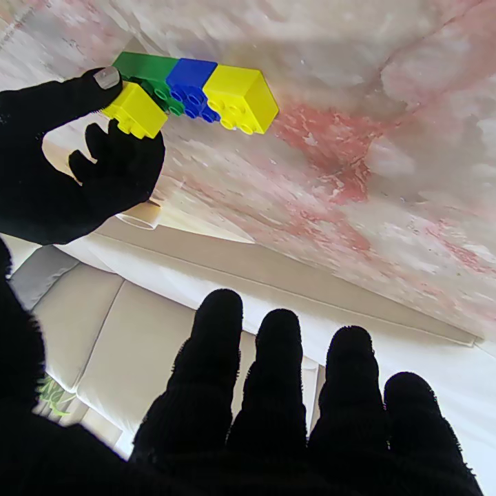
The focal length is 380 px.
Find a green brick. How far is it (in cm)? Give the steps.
Location: (145, 69)
Edges: (146, 90), (172, 57)
Size in pixels = √((172 − 146)² + (90 − 57)²) = 42 px
Real size ≈ 2.7 cm
Depth = focal length × real size ÷ size in pixels = 380 × 2.7 ÷ 42 = 24.4 cm
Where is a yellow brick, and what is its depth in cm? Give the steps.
Location: (236, 88)
Edges: (206, 95), (277, 105)
Size in pixels = √((277 − 206)² + (105 − 95)²) = 72 px
Real size ≈ 4.2 cm
Depth = focal length × real size ÷ size in pixels = 380 × 4.2 ÷ 72 = 22.2 cm
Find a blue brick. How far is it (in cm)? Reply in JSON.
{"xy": [187, 78], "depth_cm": 22.5}
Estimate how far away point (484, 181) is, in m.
0.198
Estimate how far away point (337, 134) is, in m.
0.227
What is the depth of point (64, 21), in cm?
26.3
